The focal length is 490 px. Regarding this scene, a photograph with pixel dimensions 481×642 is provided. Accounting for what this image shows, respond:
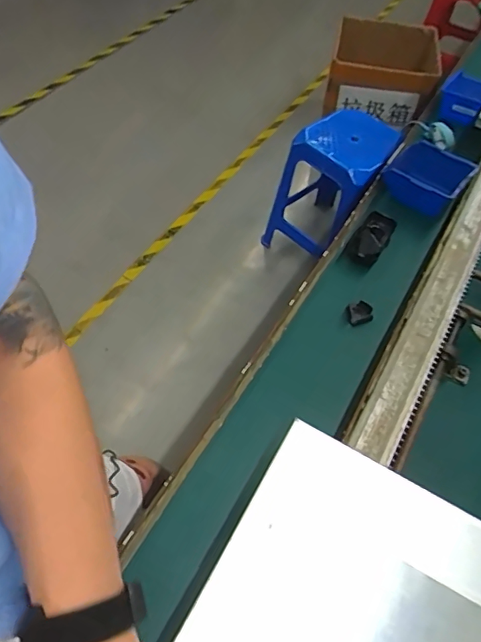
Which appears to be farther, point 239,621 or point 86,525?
point 239,621

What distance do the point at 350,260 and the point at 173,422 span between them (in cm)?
73.4

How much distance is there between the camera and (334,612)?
436mm

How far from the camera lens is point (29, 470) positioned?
293 mm

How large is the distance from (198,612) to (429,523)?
0.234m

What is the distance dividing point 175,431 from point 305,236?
71.8cm

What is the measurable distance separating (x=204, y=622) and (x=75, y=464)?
0.229 m

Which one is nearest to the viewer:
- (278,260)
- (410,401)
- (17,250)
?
(17,250)

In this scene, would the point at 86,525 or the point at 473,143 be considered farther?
the point at 473,143

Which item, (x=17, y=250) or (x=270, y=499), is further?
(x=270, y=499)

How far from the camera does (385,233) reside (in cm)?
82.9

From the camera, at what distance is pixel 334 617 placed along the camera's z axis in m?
0.433

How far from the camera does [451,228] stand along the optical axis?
831 millimetres

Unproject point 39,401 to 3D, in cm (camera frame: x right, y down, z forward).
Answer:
(-12.1, 4.8, 29.8)

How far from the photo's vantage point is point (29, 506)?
29.1 cm

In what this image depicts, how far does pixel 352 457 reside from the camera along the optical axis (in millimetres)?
522

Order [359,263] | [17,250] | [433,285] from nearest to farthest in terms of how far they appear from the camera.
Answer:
1. [17,250]
2. [433,285]
3. [359,263]

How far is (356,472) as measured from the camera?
19.99 inches

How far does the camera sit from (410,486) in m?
0.503

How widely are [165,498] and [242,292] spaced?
134.2 centimetres

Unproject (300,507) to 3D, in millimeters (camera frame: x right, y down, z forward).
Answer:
(59, 184, 488)

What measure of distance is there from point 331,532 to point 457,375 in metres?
0.381

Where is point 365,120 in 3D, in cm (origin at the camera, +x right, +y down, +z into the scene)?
(37.2, -59.6, 147.5)
